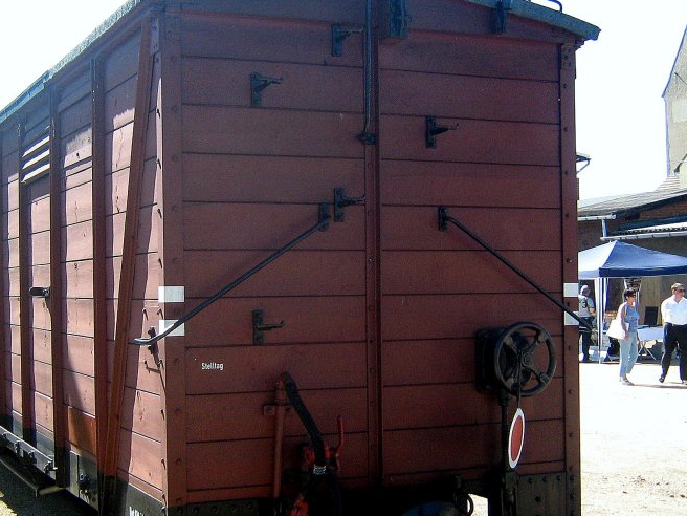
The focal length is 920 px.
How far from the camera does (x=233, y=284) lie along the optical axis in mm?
3830

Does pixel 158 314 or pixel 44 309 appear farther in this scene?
pixel 44 309

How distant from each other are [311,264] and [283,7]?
112 cm

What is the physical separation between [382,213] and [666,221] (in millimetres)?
23875

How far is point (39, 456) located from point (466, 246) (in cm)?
310

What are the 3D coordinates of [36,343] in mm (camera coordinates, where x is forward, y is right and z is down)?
(5878, -2022, 558)

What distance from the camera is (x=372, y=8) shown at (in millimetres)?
4175

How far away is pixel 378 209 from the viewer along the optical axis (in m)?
4.20

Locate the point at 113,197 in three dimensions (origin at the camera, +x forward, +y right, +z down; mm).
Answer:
(4413, -1118, -294)

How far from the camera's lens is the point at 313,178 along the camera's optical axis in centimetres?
408

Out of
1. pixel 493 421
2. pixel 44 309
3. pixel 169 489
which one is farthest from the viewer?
pixel 44 309

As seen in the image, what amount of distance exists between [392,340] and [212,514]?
112cm

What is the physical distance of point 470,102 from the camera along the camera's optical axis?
4.42 metres

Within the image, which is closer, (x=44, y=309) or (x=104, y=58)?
(x=104, y=58)

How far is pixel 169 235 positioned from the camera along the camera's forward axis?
3.76 metres

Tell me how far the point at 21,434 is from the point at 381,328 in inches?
129

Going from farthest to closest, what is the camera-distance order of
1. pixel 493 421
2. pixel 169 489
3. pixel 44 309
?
pixel 44 309 → pixel 493 421 → pixel 169 489

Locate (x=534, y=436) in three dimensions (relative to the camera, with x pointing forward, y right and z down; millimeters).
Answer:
(4462, 922, 865)

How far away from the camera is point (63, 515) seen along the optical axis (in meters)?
6.81

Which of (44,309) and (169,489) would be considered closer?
(169,489)

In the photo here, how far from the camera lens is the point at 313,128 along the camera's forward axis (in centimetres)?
408

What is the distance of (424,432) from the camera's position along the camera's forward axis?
4.24 meters

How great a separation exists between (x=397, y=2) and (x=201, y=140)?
1.06m
